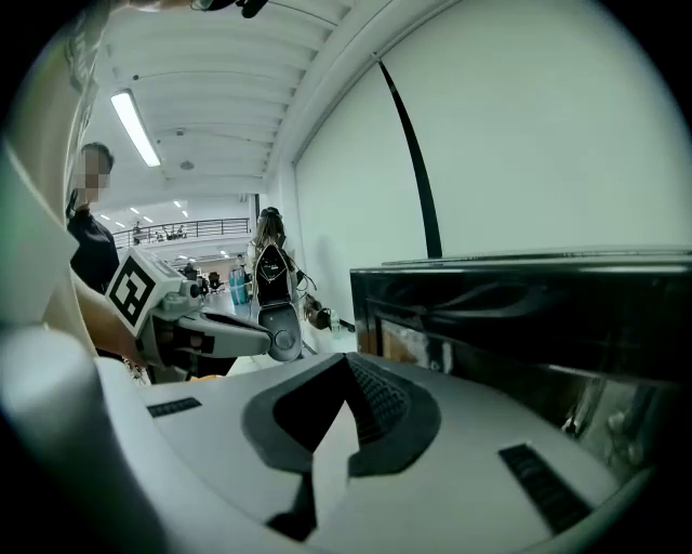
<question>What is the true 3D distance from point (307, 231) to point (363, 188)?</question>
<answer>1.02 m.</answer>
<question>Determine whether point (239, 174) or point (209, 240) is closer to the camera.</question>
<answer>Point (239, 174).</answer>
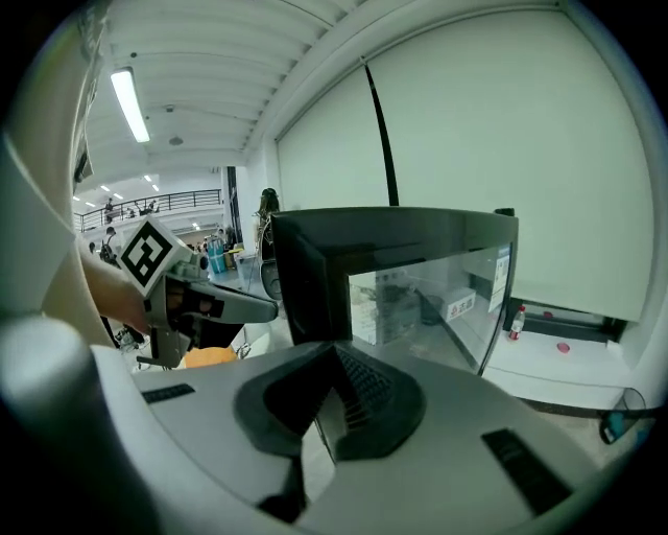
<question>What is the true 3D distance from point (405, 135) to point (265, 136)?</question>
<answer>2.06 m.</answer>
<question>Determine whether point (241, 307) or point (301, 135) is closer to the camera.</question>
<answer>Point (241, 307).</answer>
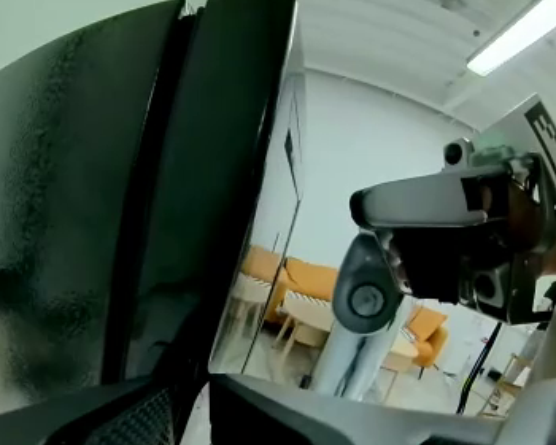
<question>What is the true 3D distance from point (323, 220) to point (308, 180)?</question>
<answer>0.43 m.</answer>
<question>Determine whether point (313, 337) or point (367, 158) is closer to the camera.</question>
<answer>Point (313, 337).</answer>
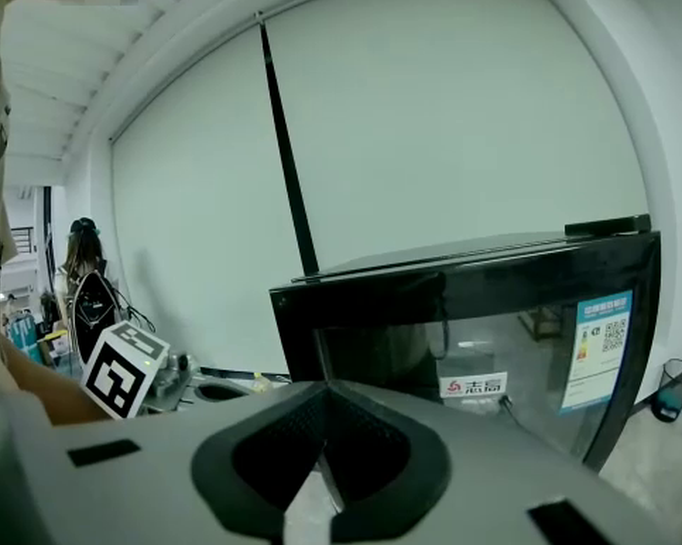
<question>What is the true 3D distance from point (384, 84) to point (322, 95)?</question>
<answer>0.27 m.</answer>
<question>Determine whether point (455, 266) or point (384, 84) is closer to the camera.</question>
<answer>Point (455, 266).</answer>
